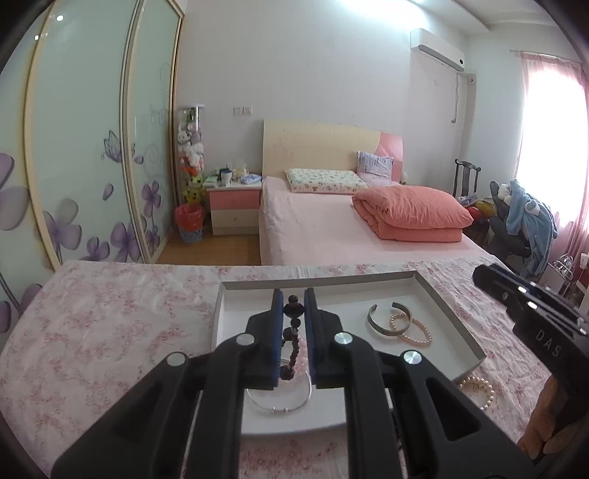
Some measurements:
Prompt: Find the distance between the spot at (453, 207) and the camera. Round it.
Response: approx. 1.1 metres

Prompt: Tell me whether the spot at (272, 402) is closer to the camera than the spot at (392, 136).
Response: yes

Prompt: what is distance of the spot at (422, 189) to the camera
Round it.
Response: approx. 1.3 metres

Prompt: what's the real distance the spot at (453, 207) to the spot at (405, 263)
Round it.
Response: approx. 1.1 metres

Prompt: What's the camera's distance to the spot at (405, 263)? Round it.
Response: approx. 0.4 metres

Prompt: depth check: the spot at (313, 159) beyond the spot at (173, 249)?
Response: yes

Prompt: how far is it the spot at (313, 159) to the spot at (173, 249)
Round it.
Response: approx. 1.5 metres

